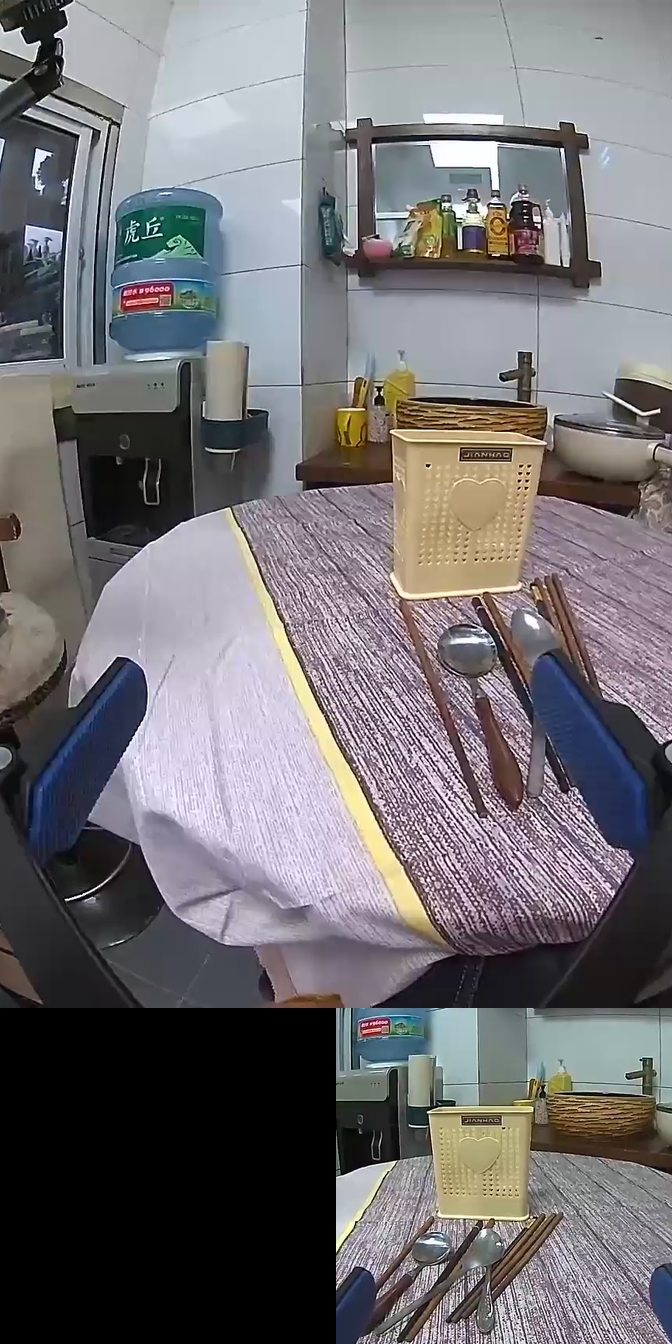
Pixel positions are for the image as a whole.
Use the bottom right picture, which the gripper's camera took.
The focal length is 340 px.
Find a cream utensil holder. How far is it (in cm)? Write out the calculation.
Pixel: (481, 1163)
Opposite edges: (433, 1163), (528, 1163)
Size in the image = 528 − 433 = 95 px
Physical size ≈ 13.0 cm
Distance from the camera = focal length × physical size ÷ size in the image = 340 × 13.0 ÷ 95 = 46.5 cm
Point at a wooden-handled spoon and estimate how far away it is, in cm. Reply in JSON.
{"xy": [429, 1250], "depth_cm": 35.8}
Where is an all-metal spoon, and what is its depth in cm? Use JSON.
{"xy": [487, 1255], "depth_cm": 36.0}
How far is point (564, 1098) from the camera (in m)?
1.016
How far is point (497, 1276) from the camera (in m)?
0.331
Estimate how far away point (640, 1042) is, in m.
1.228
